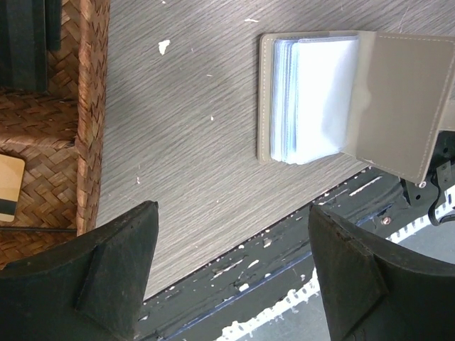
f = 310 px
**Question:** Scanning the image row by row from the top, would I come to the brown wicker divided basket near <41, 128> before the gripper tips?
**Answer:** Yes.

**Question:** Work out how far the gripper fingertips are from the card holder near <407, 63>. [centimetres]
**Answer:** 15.8 cm.

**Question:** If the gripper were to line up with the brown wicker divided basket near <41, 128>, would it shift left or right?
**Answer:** Left.

